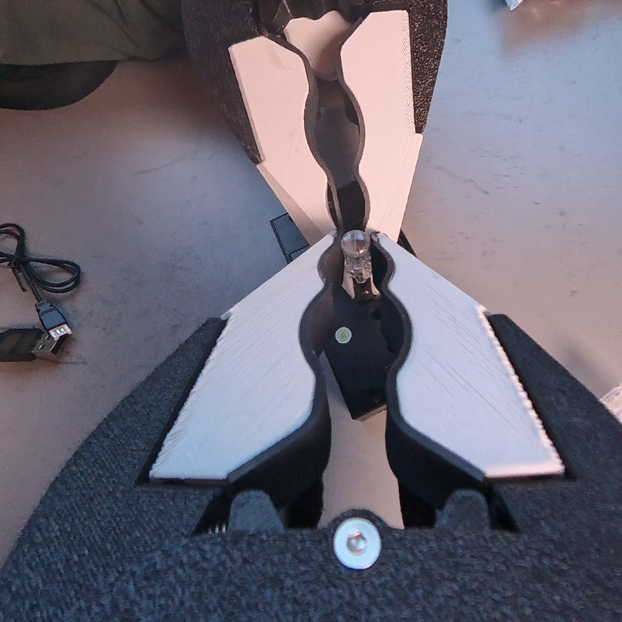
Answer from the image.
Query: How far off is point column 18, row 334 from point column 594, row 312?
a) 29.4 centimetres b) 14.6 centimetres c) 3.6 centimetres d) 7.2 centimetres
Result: a
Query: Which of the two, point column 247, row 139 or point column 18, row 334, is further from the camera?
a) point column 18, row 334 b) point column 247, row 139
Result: a
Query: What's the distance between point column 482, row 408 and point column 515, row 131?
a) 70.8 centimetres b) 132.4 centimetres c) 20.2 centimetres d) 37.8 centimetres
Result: c
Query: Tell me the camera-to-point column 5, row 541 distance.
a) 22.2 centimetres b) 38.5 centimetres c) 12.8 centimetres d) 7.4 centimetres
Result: a
